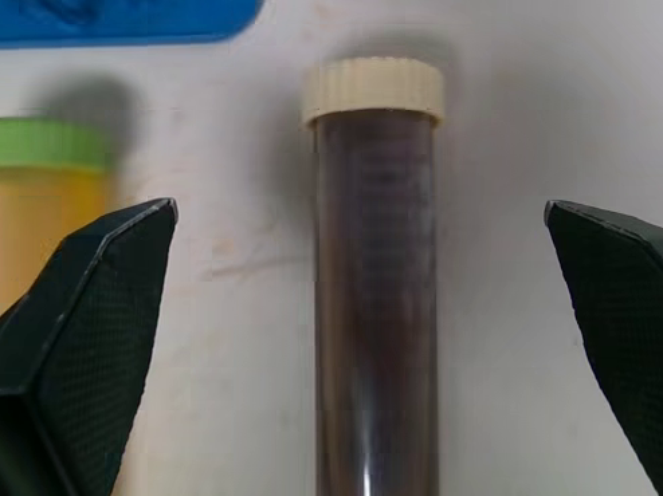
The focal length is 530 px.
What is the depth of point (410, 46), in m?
0.14
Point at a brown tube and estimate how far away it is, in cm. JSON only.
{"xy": [373, 280], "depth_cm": 11.4}
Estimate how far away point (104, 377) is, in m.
0.07
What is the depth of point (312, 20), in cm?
14.5
